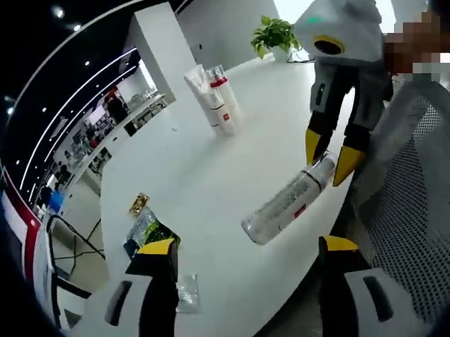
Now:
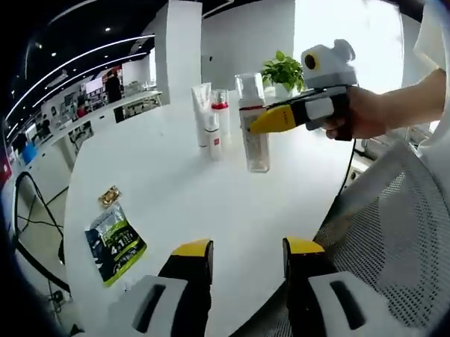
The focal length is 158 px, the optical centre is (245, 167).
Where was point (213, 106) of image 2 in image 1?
[212, 85]
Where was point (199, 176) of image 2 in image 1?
[218, 155]
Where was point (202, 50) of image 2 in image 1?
[189, 42]
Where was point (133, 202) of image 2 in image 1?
[161, 204]
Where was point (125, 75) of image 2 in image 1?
[124, 93]
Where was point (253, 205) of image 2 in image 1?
[278, 168]
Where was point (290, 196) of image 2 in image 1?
hidden
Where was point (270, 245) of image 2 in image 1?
hidden
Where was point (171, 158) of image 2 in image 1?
[188, 147]
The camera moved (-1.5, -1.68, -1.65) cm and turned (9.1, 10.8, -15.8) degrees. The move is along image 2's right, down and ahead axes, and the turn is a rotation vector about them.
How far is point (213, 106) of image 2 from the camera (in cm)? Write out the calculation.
In image 1: (212, 85)
Lens distortion: too large to triangulate
Depth by eye ≈ 35.8 cm
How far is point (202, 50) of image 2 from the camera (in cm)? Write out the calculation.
In image 1: (189, 42)
Lens distortion: too large to triangulate
Depth by eye ≈ 280.5 cm
